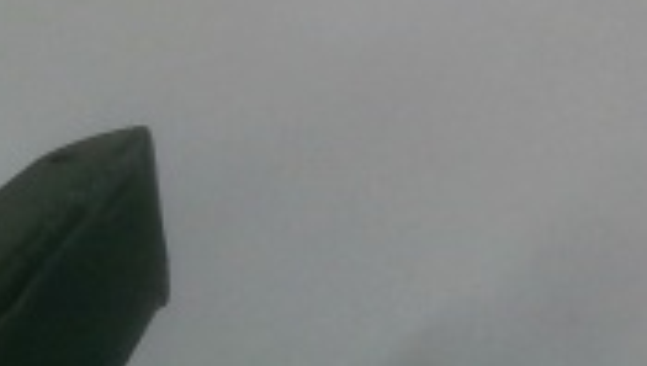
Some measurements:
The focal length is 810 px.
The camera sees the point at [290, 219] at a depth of 7 inches.
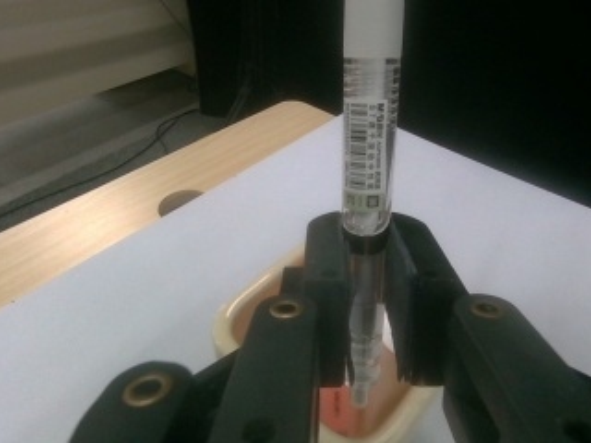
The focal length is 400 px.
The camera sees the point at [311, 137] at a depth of 18 inches.
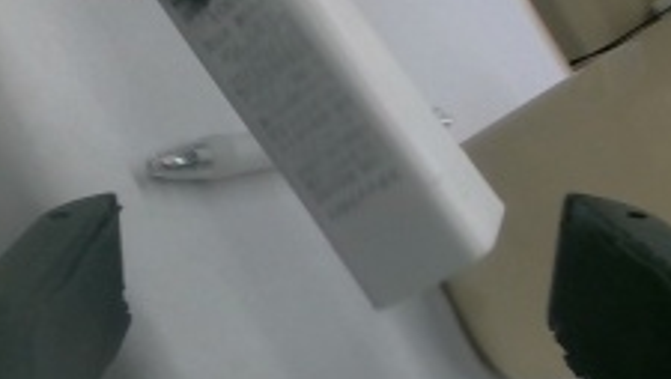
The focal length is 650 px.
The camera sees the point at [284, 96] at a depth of 3 inches.
